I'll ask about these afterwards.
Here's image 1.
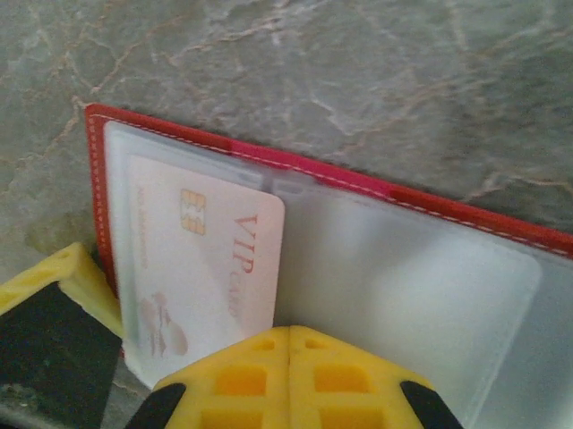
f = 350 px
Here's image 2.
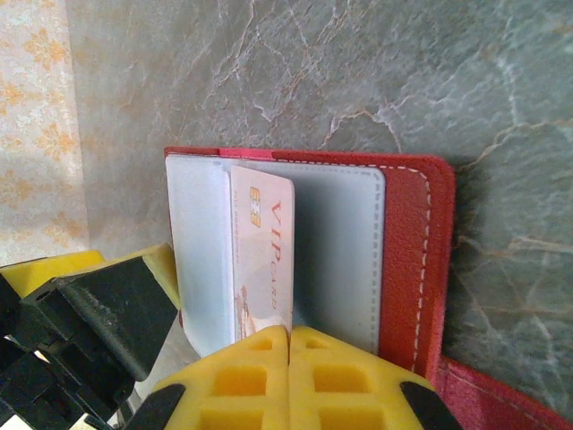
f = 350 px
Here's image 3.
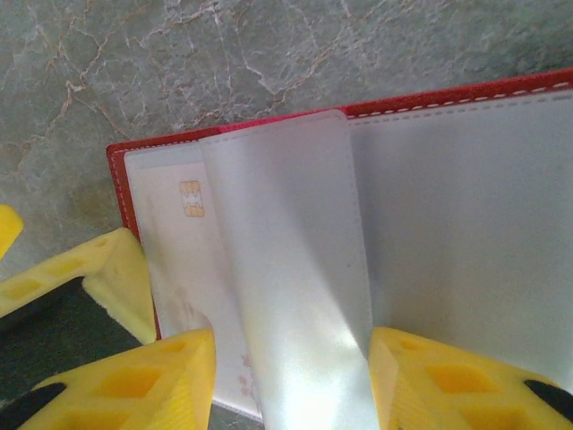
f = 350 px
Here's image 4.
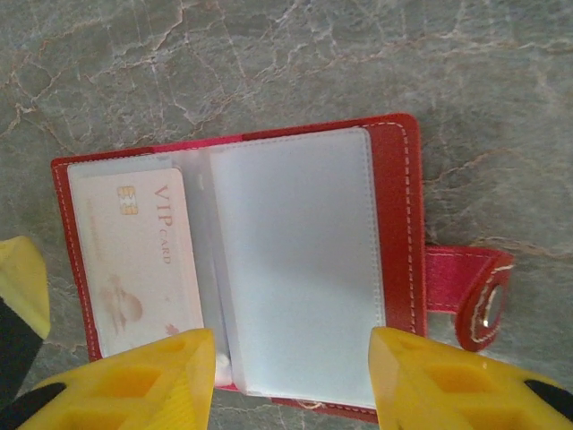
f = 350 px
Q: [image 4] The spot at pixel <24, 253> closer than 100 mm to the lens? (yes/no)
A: no
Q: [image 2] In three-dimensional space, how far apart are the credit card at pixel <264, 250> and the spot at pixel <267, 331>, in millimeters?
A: 22
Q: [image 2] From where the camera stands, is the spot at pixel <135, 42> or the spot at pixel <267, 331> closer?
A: spot at pixel <267, 331>
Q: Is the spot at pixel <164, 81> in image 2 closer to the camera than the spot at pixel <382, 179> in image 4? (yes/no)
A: no
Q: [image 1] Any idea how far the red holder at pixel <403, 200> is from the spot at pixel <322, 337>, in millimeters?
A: 37
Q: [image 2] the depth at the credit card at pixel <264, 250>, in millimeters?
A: 99
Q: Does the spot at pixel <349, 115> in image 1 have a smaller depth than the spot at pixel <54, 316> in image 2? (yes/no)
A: yes
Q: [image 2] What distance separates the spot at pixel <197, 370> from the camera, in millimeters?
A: 69
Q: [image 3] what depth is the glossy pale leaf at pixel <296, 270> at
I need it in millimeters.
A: 85
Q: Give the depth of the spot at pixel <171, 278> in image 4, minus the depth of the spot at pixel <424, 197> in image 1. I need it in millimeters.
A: 65
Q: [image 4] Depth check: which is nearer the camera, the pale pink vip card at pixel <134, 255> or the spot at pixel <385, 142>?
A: spot at pixel <385, 142>
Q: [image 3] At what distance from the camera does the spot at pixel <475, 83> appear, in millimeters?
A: 71
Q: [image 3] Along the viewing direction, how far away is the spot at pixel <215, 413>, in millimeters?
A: 154
